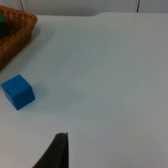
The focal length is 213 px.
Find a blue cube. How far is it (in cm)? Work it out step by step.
Position in the image: (18, 92)
Opposite edges: (10, 79), (26, 105)
Size in the image = √((26 − 10)² + (105 − 79)²) = 31 px
Physical size ≈ 6.8 cm
Distance = focal length × physical size ÷ size in the image = 213 × 6.8 ÷ 31 = 46.7 cm
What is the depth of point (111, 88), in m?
0.507
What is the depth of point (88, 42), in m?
0.624
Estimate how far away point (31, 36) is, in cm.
65.9
